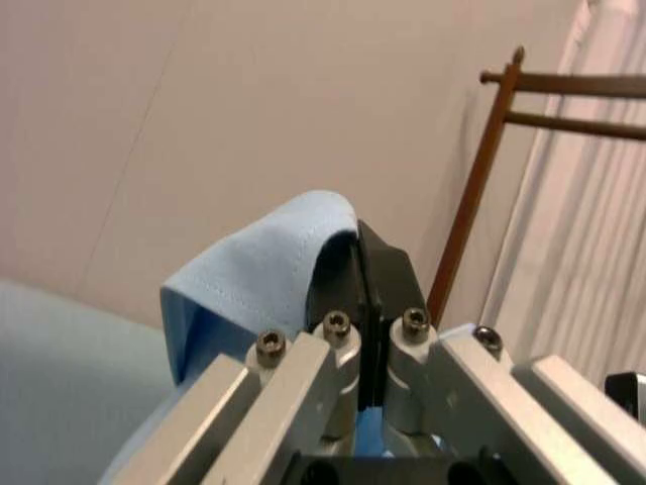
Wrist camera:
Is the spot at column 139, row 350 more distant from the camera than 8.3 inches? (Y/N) Y
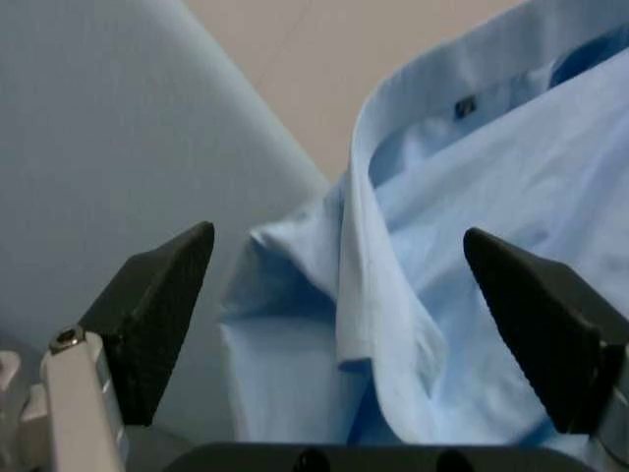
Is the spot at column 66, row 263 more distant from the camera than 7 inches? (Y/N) Y
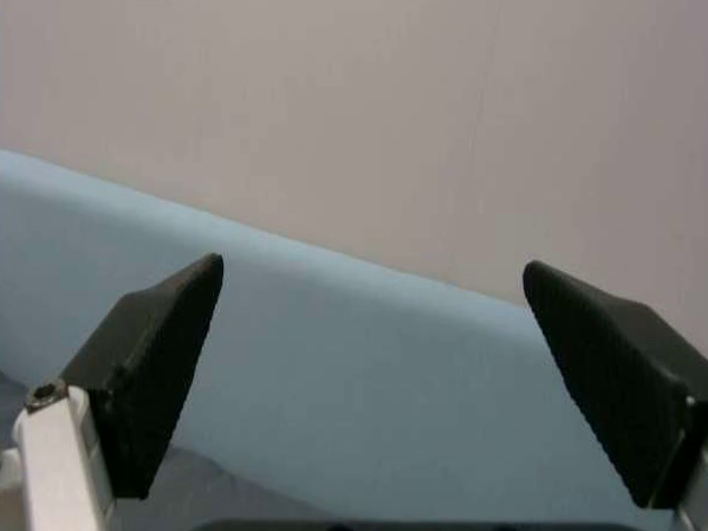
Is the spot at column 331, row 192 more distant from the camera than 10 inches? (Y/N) Y
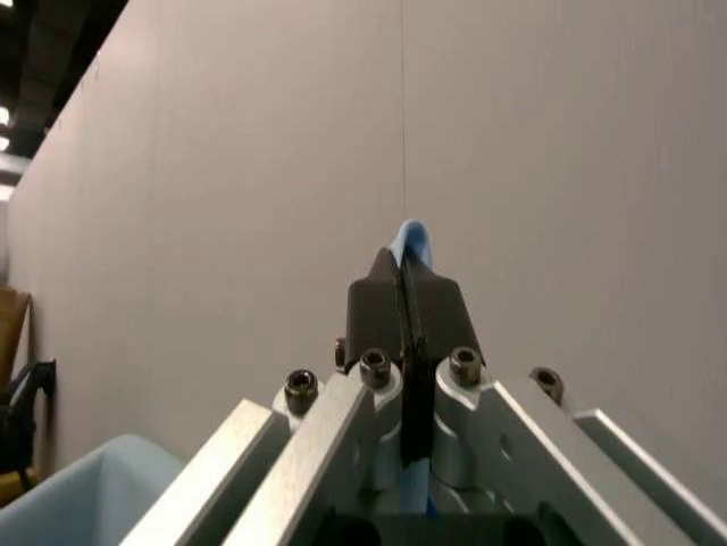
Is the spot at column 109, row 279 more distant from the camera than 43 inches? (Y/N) Y
